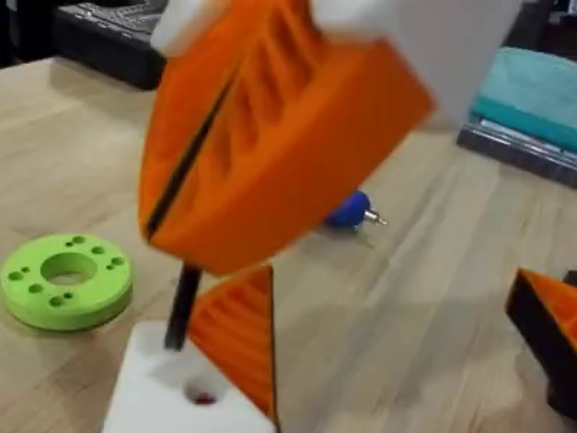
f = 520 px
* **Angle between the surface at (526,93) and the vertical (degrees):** 36 deg
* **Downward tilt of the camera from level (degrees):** 32 deg
